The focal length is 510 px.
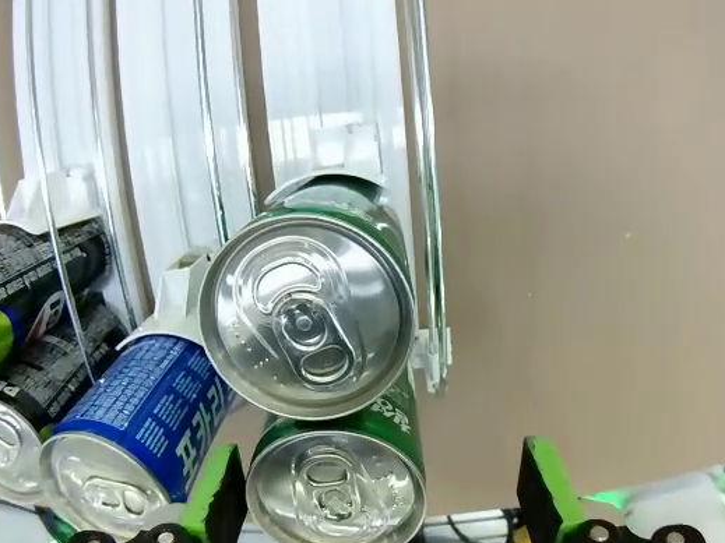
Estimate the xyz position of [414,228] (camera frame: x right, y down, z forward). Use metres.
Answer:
(0.025, -0.022, 0.251)

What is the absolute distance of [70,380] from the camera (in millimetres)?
192

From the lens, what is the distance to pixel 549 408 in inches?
11.08

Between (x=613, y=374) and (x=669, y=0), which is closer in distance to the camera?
(x=669, y=0)

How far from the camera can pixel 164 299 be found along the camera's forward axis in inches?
8.38

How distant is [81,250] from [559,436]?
29.0 cm

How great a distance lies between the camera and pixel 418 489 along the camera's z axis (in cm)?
13.2

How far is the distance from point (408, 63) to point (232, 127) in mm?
89

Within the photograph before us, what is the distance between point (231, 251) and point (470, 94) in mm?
163

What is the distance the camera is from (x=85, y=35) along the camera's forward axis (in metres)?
0.219

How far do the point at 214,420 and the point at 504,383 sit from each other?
0.167 m

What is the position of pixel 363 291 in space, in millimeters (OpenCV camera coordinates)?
(0, 4, 115)

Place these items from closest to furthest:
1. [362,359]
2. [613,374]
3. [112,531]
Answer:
[362,359]
[112,531]
[613,374]

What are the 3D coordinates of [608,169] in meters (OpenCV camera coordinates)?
(0.126, -0.054, 0.239)

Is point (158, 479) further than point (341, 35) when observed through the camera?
No

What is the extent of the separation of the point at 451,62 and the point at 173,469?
20.8cm

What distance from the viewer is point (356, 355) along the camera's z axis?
118 mm

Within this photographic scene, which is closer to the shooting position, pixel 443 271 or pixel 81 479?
pixel 81 479

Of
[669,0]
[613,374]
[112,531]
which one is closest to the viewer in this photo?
[112,531]

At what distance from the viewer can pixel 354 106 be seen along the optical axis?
229 millimetres

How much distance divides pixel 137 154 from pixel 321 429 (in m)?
0.182

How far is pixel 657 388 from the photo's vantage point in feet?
0.907

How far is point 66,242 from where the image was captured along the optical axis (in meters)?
0.212
